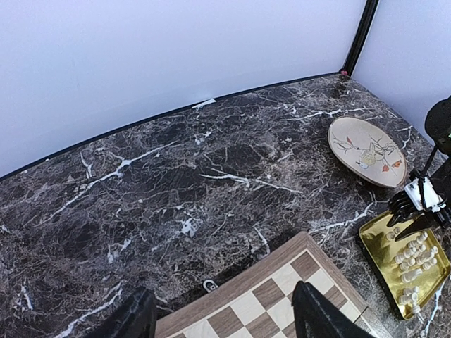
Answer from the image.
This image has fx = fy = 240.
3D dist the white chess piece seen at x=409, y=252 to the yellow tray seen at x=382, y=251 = 0.046 metres.
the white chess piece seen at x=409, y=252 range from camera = 0.278 metres.
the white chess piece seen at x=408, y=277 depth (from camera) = 0.268 metres.
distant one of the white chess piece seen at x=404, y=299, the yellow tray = The yellow tray.
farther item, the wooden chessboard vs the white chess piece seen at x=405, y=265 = The white chess piece.
